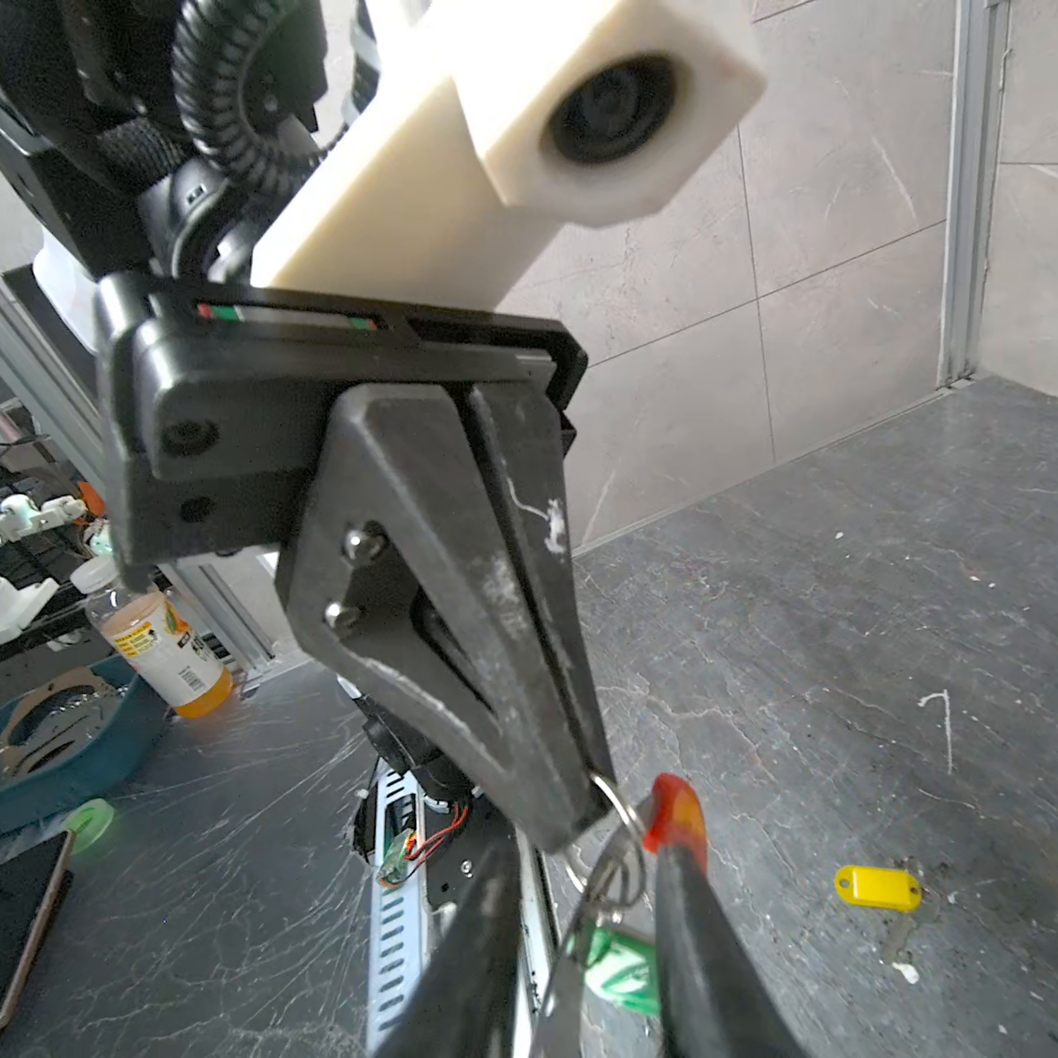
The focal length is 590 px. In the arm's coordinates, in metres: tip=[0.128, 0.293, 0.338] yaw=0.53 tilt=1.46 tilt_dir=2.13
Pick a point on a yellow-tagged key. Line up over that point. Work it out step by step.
Yellow-tagged key: pixel (870, 887)
Where the gripper would land: below the image
Gap right in the image ≈ 0.103 m
Gap up in the image ≈ 0.142 m
Image right, in the arm's axes = (cos(yaw), sin(yaw)) = (cos(0.53), sin(0.53)) = (0.863, 0.506)
Image up, in the arm's axes = (-sin(yaw), cos(yaw)) = (-0.506, 0.863)
Move = gap right × image right + gap up × image up = 0.103 × (0.863, 0.506) + 0.142 × (-0.506, 0.863) = (0.017, 0.175) m
New position = tip + move = (0.128, 0.293) + (0.017, 0.175) = (0.145, 0.468) m
Distance to move = √(0.017² + 0.175²) = 0.176 m
Lined up to begin with (within 0.02 m)? 0.176 ≥ 0.02, so no
